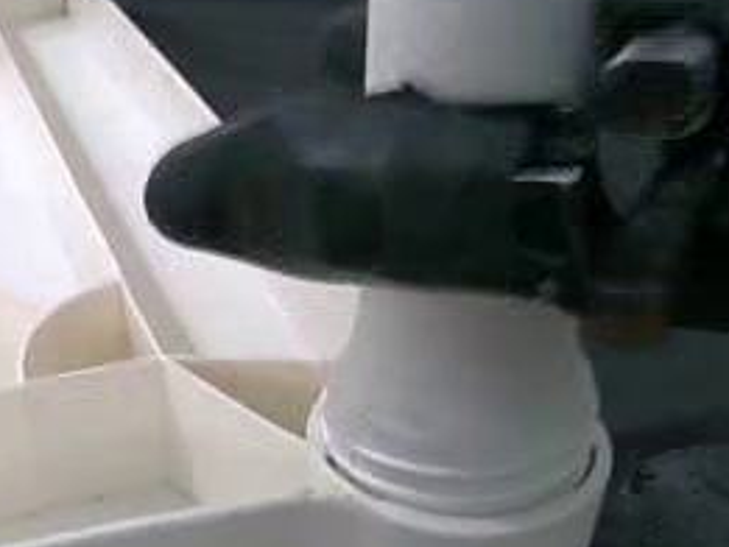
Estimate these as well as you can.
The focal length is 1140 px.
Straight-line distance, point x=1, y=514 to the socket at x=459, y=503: 3 inches.
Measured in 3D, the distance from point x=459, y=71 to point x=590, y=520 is 3 inches.
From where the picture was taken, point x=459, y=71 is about 6 inches away.
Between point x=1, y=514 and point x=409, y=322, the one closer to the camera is point x=409, y=322.
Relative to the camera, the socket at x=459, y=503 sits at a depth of 7 inches.
